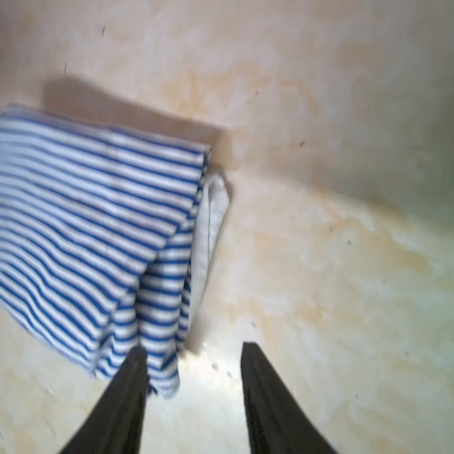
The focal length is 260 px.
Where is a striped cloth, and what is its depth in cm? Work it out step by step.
Pixel: (96, 191)
Opposite edges: (62, 354), (100, 126)
Apparent span = √((100 − 62)² + (354 − 126)²) = 231 px
Real span ≈ 16.0 cm
Distance from the camera = focal length × real span / apparent span = 260 × 16.0 / 231 = 18.0 cm
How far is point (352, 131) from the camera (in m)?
0.153
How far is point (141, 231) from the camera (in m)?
0.170
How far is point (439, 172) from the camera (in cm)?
13.9
